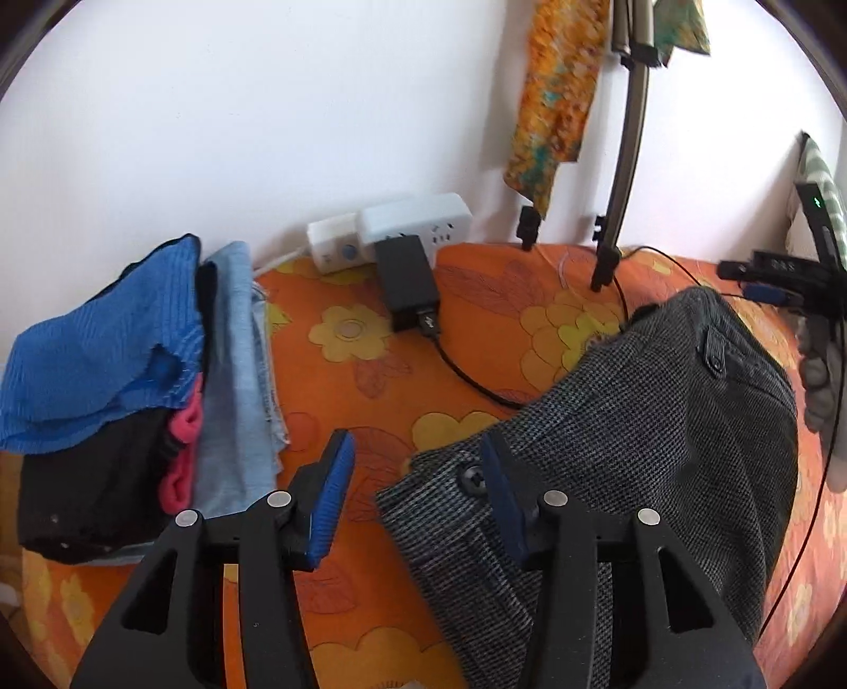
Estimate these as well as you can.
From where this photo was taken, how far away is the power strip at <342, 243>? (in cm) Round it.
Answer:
27 cm
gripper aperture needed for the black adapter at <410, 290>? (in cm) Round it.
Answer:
4 cm
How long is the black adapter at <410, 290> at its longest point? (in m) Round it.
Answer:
0.07 m
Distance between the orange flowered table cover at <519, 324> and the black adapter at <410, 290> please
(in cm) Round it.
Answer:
10 cm
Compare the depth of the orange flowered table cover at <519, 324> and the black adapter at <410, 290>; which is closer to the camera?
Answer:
The black adapter
